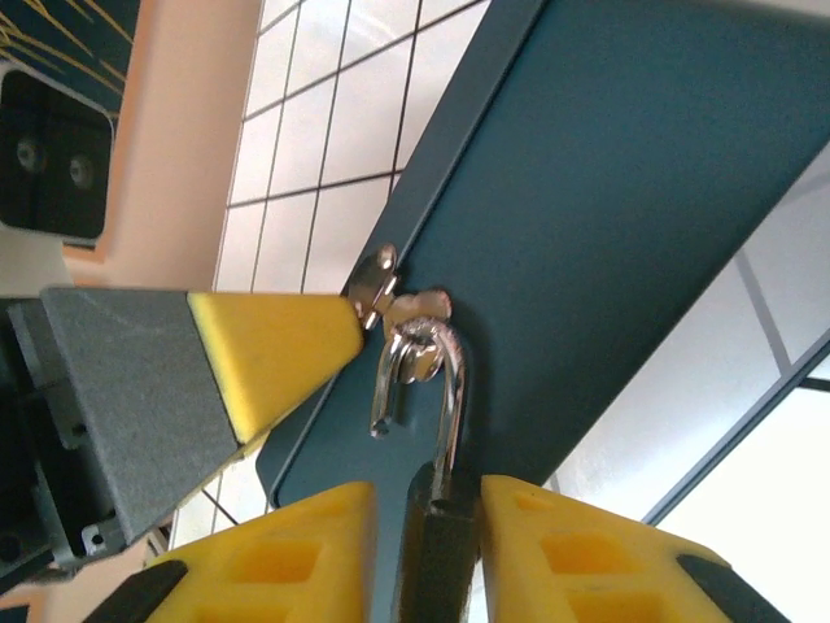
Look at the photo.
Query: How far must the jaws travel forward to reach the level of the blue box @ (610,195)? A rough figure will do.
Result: About 1 inch.
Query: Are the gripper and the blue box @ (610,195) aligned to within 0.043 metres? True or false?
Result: false
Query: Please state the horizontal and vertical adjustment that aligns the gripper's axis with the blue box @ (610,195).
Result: Move 0.033 metres to the right and 0.051 metres up.
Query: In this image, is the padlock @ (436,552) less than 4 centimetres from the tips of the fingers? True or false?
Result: true
